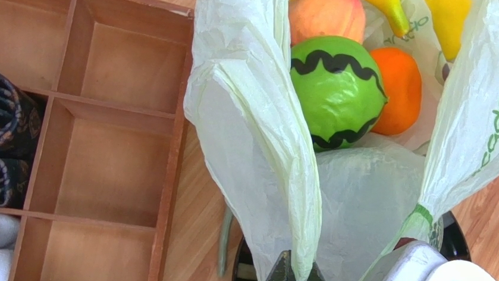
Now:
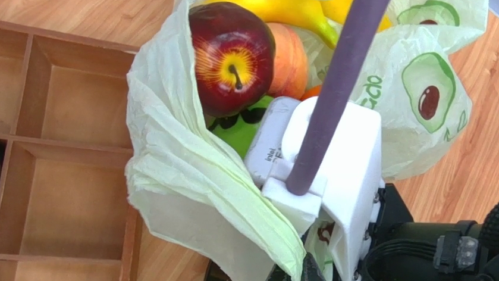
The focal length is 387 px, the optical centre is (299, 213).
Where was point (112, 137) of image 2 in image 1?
[151, 100]
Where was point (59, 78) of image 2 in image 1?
[101, 36]
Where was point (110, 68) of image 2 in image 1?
[154, 29]
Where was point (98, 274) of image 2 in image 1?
[131, 240]
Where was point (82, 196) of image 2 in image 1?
[119, 160]
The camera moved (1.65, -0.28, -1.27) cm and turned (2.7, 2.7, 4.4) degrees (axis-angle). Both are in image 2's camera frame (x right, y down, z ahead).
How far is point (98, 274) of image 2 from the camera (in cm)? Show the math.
Match in image 1: (131, 240)
Lens distortion: small
Without the rotation = (131, 240) rotated by (-2.7, -2.7, -4.4) degrees = (111, 273)
Shift in x = 111 - 98 = 13 px
Pixels from centre = 111 - 299 = -188 px
Depth = (focal length * move right - pixels from centre * move ahead) / shift = (387 * 1.65 - (-188) * (-1.27)) / 13 = (638.55 - 238.76) / 13 = 399.79 / 13 = 30.8 cm
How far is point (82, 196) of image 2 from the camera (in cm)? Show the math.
Match in image 1: (119, 160)
Lens distortion: small
Without the rotation = (119, 160) rotated by (-2.7, -2.7, -4.4) degrees = (94, 192)
Shift in x = 94 - 82 = 12 px
Pixels from centre = 94 - 299 = -205 px
Depth = (focal length * move right - pixels from centre * move ahead) / shift = (387 * 1.65 - (-205) * (-1.27)) / 12 = (638.55 - 260.35) / 12 = 378.2 / 12 = 31.5 cm
